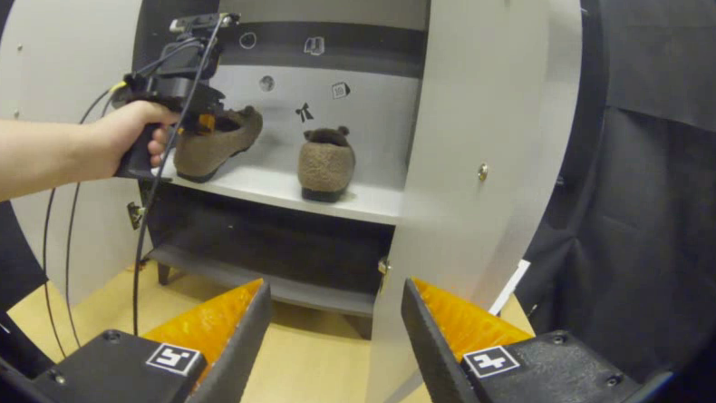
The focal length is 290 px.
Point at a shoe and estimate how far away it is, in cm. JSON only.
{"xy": [324, 152], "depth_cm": 38.0}
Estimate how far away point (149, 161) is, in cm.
25.9
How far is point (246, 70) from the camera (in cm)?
63.6
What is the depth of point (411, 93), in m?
0.574
